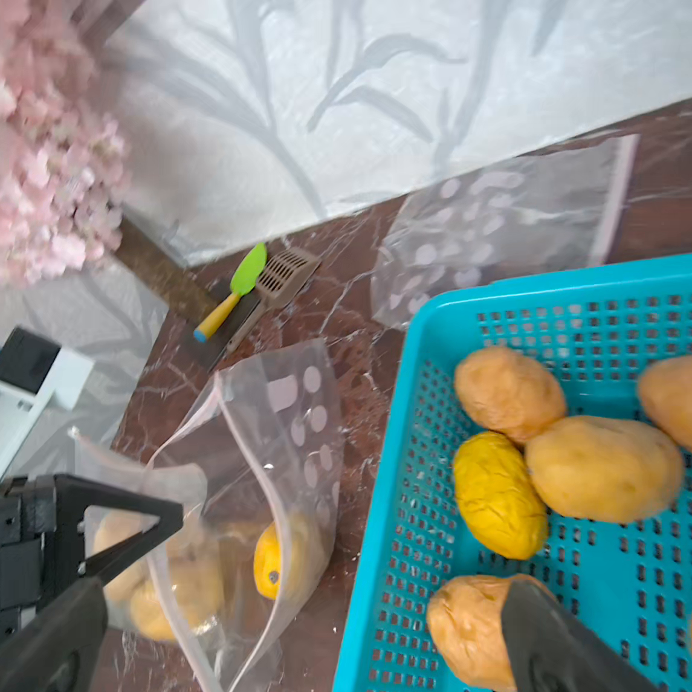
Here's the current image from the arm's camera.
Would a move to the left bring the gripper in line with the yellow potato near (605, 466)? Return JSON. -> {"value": false}
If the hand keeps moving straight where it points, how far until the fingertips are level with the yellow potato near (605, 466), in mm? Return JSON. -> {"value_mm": 145}
